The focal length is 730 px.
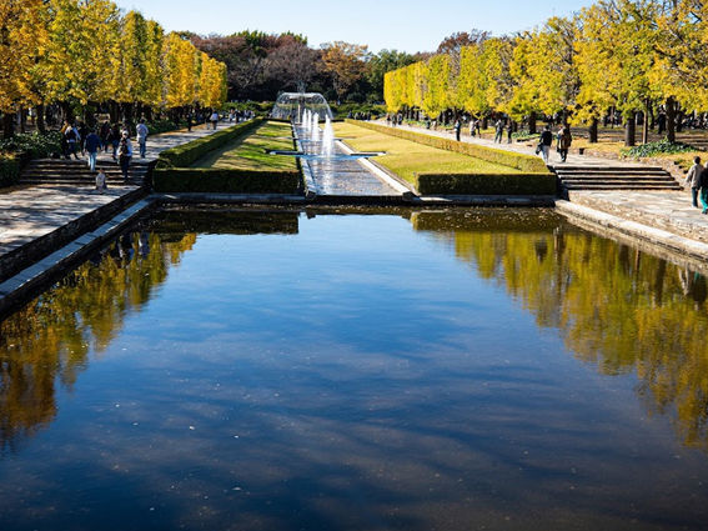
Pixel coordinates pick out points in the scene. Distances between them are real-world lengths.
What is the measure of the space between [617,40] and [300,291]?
3302 centimetres

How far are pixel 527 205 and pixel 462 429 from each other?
21362mm

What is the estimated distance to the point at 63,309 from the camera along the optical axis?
1305 cm

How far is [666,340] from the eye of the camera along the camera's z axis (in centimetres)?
1180

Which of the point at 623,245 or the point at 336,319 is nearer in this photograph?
the point at 336,319

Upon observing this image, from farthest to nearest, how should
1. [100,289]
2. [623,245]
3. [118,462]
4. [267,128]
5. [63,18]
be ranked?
[267,128]
[63,18]
[623,245]
[100,289]
[118,462]

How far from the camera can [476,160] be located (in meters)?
38.9

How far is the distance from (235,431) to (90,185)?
74.1ft

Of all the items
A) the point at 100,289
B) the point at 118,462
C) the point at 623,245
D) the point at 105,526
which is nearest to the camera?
the point at 105,526

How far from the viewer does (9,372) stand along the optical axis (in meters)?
9.99

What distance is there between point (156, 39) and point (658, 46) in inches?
1565

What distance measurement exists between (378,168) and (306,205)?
40.9ft

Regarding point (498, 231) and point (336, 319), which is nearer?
point (336, 319)

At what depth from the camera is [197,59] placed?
251ft

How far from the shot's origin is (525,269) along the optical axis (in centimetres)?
1690

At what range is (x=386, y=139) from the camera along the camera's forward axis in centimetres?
6300

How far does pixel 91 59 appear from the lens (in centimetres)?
3871

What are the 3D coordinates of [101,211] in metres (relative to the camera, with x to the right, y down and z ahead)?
(-7.43, -1.58, 21.48)

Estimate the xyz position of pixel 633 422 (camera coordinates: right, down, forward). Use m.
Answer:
(3.30, 1.86, 8.66)

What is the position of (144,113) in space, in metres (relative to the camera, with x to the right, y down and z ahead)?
(-19.88, -14.44, 69.02)

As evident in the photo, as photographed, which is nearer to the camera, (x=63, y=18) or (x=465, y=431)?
(x=465, y=431)

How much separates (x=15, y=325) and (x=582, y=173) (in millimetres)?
24564

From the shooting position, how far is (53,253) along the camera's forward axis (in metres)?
16.9
